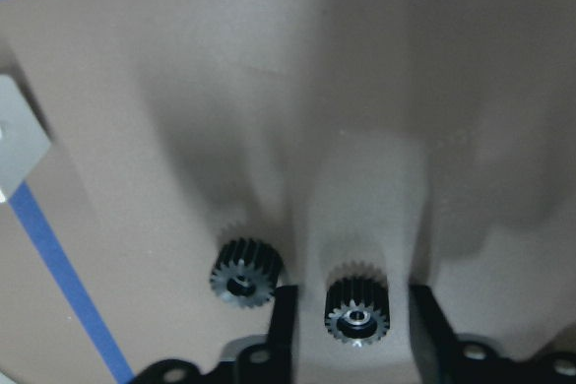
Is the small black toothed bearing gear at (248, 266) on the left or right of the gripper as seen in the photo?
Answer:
Left
